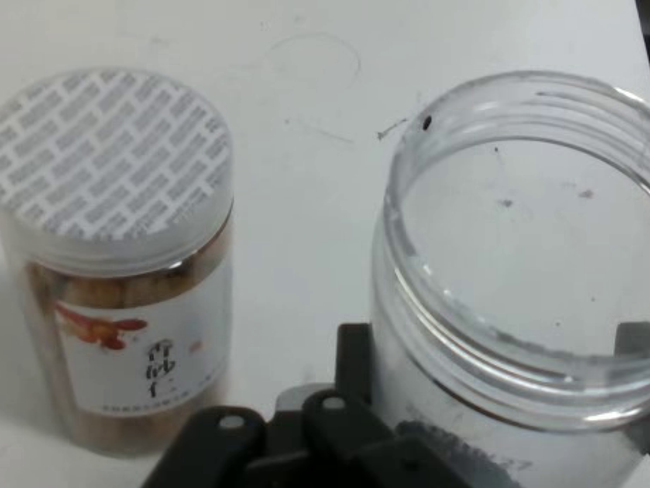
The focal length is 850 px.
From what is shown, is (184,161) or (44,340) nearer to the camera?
(184,161)

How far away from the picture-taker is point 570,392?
0.473 feet

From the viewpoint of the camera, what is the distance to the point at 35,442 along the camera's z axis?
0.298 meters

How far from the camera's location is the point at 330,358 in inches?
12.93

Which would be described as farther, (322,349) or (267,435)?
(322,349)

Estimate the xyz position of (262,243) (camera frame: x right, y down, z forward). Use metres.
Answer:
(-0.026, 0.000, 0.363)

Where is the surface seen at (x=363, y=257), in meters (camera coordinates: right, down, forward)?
(0.016, 0.006, 0.363)

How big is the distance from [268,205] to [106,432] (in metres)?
0.132

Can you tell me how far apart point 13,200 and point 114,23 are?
0.257 m

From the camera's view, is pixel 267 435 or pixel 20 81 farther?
pixel 20 81

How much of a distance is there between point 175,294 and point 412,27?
0.935 feet

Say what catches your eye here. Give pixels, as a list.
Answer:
- clear jar (560, 312)

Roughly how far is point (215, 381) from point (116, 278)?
0.257ft

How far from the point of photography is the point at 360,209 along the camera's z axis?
38.1cm

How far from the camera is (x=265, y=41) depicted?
0.450 metres

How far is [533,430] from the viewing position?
0.151m

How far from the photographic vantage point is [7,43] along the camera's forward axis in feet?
1.407

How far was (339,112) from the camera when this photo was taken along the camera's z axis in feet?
1.381
